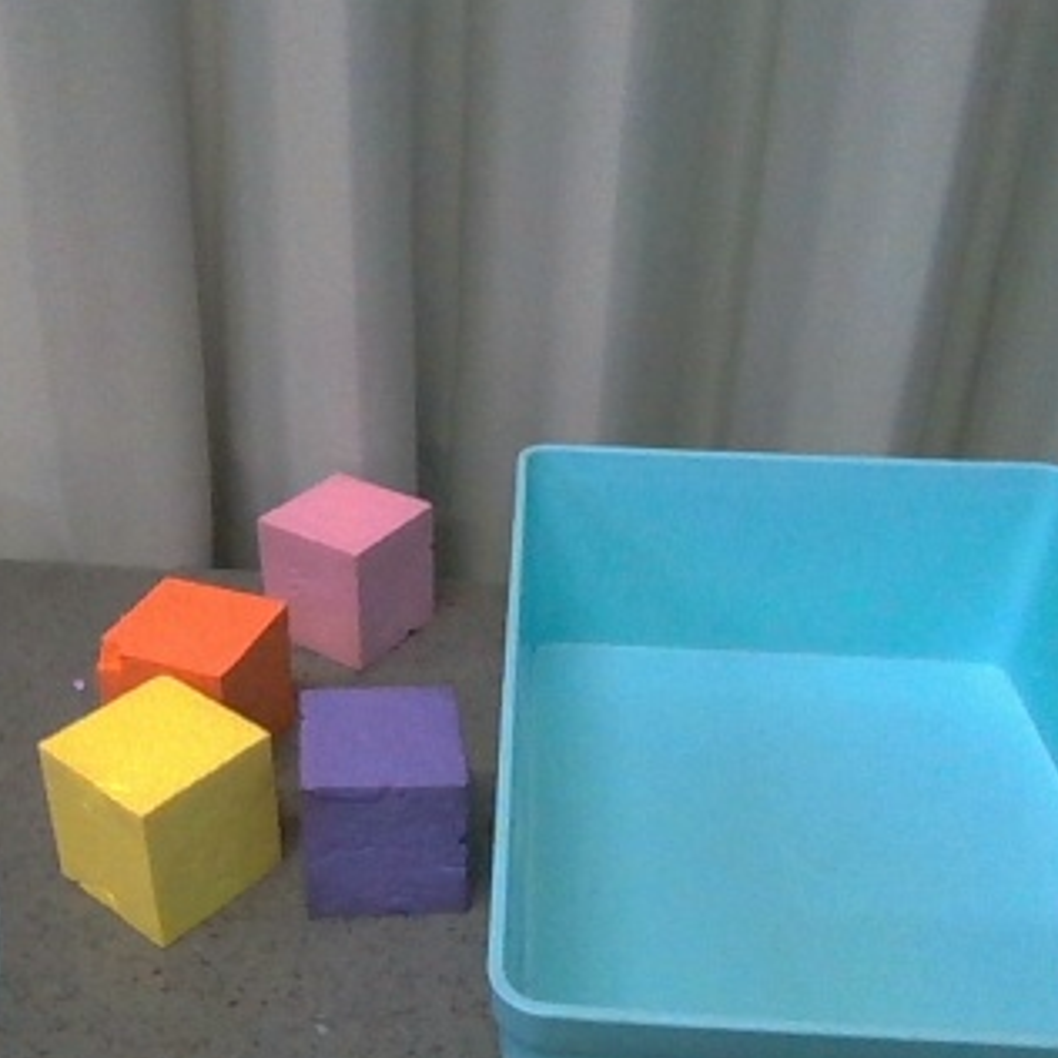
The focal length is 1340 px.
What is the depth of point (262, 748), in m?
0.473
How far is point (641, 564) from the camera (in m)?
0.625
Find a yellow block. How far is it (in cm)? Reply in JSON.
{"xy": [162, 791], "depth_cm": 44.7}
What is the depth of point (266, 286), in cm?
65.8
